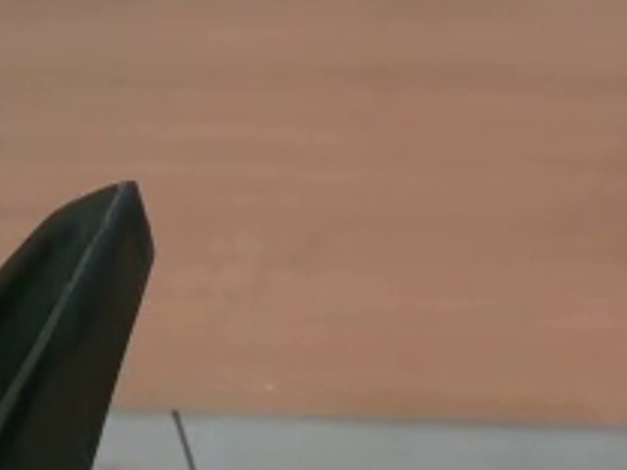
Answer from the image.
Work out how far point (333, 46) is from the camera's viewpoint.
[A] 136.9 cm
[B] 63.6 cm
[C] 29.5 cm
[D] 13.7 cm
[B] 63.6 cm
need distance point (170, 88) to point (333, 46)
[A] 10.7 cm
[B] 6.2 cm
[A] 10.7 cm
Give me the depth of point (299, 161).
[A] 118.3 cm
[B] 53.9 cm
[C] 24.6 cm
[B] 53.9 cm
